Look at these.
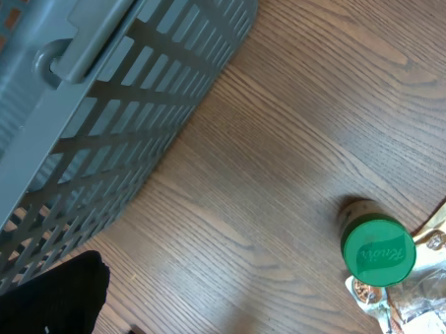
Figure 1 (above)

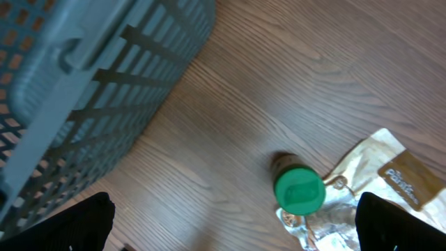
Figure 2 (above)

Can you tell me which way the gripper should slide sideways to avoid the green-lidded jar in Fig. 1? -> left
